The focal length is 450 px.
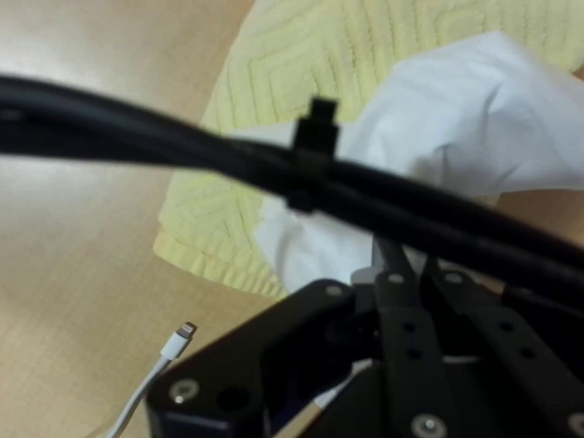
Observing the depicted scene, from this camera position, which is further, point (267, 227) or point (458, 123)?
point (267, 227)

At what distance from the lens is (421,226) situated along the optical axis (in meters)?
0.10

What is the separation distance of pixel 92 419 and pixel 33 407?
34 mm

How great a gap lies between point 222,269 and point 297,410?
13.4 centimetres

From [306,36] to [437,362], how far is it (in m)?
0.17

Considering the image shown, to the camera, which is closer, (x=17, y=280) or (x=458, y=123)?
(x=458, y=123)

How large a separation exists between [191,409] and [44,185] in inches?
8.69

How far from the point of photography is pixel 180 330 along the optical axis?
0.877 feet

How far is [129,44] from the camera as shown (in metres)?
0.25

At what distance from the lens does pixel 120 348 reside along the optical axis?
0.884 ft

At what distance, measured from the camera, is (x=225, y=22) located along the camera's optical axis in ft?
0.83

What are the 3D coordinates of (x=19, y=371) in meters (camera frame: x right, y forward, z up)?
(-0.158, 0.270, -0.089)

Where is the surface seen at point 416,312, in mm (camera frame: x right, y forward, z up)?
(29, 103, -22)

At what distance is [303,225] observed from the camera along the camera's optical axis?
19.6 centimetres

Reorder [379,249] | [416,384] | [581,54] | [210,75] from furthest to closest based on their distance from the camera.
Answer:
[210,75] > [581,54] > [379,249] > [416,384]

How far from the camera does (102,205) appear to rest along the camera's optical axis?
26.1 cm

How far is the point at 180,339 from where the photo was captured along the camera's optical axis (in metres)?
0.27
